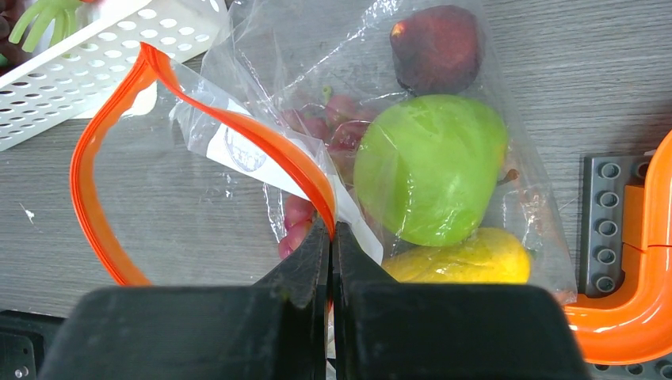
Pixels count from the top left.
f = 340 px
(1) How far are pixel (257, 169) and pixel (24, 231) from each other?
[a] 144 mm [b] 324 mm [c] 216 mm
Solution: b
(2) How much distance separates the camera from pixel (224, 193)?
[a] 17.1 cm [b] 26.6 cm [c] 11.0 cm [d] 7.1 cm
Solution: b
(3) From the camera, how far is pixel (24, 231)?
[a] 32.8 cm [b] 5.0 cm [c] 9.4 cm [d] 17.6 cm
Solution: a
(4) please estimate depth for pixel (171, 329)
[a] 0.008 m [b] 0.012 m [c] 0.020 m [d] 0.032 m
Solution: d
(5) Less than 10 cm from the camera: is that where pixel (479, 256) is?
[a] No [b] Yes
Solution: a
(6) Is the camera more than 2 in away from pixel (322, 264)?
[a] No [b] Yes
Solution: b
